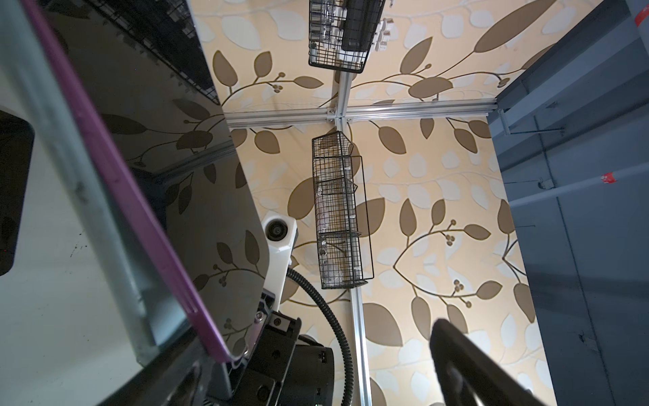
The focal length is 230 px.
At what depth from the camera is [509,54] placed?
59.0cm

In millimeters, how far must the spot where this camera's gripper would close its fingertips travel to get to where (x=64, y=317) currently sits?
359

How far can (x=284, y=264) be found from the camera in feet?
0.703

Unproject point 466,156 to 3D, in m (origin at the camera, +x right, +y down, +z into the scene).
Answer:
(0.480, -0.147, 0.760)

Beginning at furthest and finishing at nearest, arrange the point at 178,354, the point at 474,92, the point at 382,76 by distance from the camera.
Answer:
the point at 474,92 > the point at 382,76 > the point at 178,354

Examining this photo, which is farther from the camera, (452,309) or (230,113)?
(230,113)

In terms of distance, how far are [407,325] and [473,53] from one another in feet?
2.311

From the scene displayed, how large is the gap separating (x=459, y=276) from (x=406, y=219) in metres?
0.217

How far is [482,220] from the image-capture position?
2.342ft

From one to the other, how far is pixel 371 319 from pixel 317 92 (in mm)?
637

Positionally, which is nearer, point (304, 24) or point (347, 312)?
point (304, 24)

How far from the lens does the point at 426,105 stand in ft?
2.498

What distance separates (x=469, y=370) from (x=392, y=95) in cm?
75.9

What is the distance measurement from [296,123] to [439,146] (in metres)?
0.492

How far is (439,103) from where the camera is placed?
76.3 cm

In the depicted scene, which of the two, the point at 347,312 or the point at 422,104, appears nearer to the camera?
the point at 347,312

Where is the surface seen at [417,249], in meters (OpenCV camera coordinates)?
(0.284, 0.131, 0.689)

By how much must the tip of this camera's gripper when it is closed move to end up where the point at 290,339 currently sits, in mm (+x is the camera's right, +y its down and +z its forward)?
(-25, 48, 81)

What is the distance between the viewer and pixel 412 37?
1.717 feet

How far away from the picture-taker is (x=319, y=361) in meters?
0.226

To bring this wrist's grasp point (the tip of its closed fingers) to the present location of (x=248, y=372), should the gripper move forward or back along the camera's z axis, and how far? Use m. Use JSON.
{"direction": "forward", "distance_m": 0.054}

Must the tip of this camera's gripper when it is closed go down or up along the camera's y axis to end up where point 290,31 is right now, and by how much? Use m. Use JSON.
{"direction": "up", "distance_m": 0.397}

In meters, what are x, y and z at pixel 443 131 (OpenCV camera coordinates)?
(0.413, -0.231, 0.777)

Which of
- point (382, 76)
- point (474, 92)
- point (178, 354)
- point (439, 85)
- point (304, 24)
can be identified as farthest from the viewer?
point (474, 92)

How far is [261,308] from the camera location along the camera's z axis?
16.6cm

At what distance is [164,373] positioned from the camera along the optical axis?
6.7 centimetres

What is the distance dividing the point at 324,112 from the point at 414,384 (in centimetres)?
79.2
